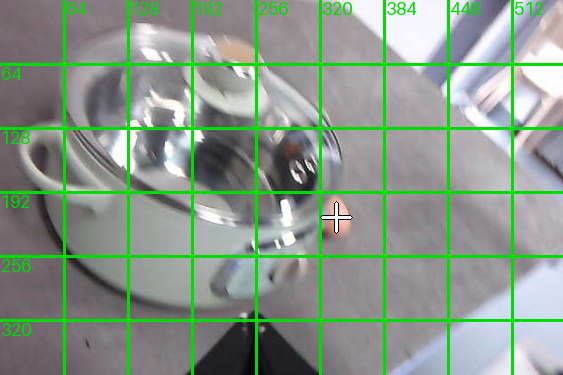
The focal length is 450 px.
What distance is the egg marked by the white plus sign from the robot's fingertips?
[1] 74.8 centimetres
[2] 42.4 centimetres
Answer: 2
